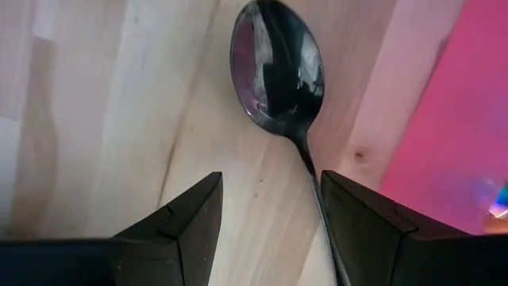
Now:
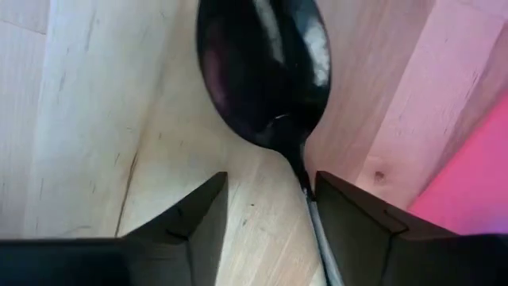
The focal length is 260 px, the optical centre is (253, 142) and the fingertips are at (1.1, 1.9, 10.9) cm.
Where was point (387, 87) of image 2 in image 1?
[361, 81]
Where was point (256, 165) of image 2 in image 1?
[264, 150]
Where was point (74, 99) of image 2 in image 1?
[130, 104]
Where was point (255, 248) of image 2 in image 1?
[265, 217]
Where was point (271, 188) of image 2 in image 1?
[277, 167]
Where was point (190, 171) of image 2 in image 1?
[214, 157]
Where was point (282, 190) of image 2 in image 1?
[287, 168]
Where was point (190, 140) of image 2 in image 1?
[214, 132]
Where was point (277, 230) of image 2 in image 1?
[282, 201]
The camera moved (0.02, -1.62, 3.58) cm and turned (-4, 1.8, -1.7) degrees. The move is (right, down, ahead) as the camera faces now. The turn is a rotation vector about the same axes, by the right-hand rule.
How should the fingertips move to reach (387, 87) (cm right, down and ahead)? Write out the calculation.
Match in image 1: (361, 81)
Lens distortion: small
Corrected for the turn = (361, 81) rotated by (4, -1.8, 1.7) degrees = (355, 66)
Parallax in x = 355 - 387 = -32 px
Pixels from centre = 355 - 253 = 102 px
Depth = (focal length * move right - pixels from centre * move ahead) / parallax = (260 * 0.02 - 102 * 3.58) / (-32) = (5.2 - 365.16) / (-32) = -359.96 / (-32) = 11.2 cm
Right of the camera = (x - centre x) * depth / focal length = (387 - 253) * 11.2 / 260 = 5.8 cm
Down from the camera = (y - centre y) * depth / focal length = (87 - 142) * 11.2 / 260 = -2.4 cm
From the fingertips = (right, down, depth) - fingertips = (5.8, -2.4, 11.2) - (1.1, 1.9, 10.9) = (4.7, -4.3, 0.3) cm
Between the fingers? no
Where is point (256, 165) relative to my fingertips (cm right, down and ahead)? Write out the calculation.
Match in image 1: (264, 150)
Lens distortion: small
Corrected for the turn = (264, 150) rotated by (4, -1.8, 1.7) degrees = (256, 132)
Parallax in y = 132 - 165 = -33 px
Pixels from centre = 132 - 142 = -10 px
Depth = (focal length * move down - pixels from centre * move ahead) / parallax = (260 * (-1.62) - (-10) * 3.58) / (-33) = (-421.2 - (-35.8)) / (-33) = -385.4 / (-33) = 11.7 cm
Right of the camera = (x - centre x) * depth / focal length = (256 - 253) * 11.7 / 260 = 0.1 cm
Down from the camera = (y - centre y) * depth / focal length = (165 - 142) * 11.7 / 260 = 1.0 cm
From the fingertips = (right, down, depth) - fingertips = (0.1, 1.0, 11.7) - (1.1, 1.9, 10.9) = (-1.0, -0.9, 0.8) cm
Between the fingers? maybe
